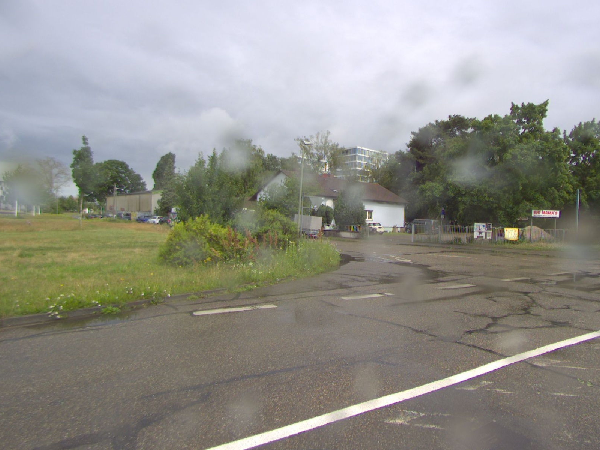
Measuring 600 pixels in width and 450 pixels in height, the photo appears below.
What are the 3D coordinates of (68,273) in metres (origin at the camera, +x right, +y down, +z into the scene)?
(-5.02, 1.03, 8.28)

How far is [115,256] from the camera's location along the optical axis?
1143cm

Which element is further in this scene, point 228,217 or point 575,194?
point 575,194

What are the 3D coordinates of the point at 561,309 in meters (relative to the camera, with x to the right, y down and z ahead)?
(4.95, 1.54, 6.73)

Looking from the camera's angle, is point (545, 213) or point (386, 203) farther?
point (386, 203)

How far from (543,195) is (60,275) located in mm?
31985

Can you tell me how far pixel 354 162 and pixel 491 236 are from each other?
14201 mm

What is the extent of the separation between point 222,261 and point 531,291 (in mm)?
8218

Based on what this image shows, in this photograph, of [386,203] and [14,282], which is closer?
[14,282]

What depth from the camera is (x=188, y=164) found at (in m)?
14.5

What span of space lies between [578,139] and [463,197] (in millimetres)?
12405

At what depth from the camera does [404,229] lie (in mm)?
53211

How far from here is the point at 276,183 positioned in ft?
163

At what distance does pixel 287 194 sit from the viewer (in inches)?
1613

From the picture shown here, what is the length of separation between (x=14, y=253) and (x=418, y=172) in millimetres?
59948

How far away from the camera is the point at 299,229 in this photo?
1919 centimetres

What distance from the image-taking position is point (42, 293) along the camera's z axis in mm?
6316

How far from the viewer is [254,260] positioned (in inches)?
429

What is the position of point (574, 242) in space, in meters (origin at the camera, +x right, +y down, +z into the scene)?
(19.03, 1.18, 24.68)

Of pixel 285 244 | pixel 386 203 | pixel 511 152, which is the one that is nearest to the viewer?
pixel 285 244

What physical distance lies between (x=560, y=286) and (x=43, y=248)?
15949mm

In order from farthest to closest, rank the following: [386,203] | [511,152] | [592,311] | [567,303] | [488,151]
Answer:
[386,203] > [488,151] > [511,152] > [567,303] > [592,311]

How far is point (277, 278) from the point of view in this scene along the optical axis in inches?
393
